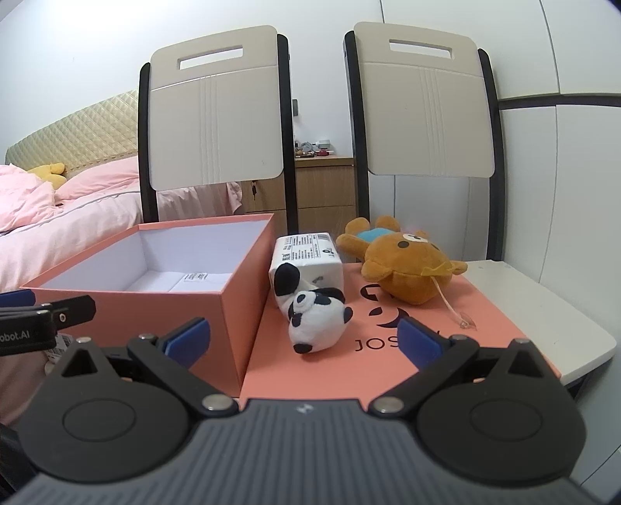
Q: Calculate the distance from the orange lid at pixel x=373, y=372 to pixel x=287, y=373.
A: approx. 7.7 centimetres
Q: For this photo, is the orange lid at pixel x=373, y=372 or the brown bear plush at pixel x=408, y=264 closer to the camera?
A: the orange lid
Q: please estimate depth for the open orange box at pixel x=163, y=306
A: approx. 22.5 centimetres
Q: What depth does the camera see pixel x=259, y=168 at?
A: approx. 53.3 centimetres
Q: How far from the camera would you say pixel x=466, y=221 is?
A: approx. 73.8 centimetres
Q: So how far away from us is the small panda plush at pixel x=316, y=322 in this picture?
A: approx. 25.0 centimetres
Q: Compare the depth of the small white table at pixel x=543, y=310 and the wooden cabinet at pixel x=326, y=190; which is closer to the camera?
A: the small white table
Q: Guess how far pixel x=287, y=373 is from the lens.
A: approx. 24.3 centimetres
